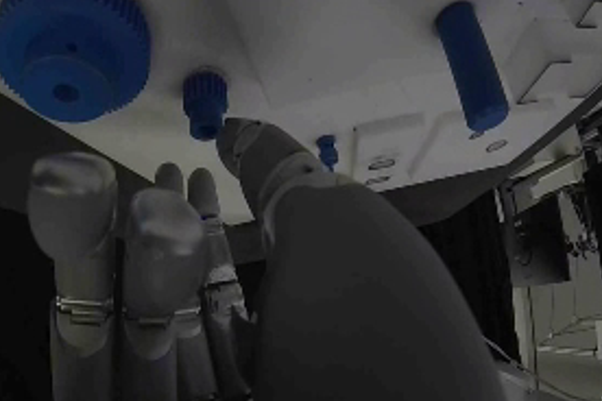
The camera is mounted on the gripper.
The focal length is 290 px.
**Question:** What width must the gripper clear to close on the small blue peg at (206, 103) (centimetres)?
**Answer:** 2.0 cm

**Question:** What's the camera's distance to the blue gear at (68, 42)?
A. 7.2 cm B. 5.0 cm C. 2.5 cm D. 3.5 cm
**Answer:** A

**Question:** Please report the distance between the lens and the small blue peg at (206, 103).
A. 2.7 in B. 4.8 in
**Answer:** B

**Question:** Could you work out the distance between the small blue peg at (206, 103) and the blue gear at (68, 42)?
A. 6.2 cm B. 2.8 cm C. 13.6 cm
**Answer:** A

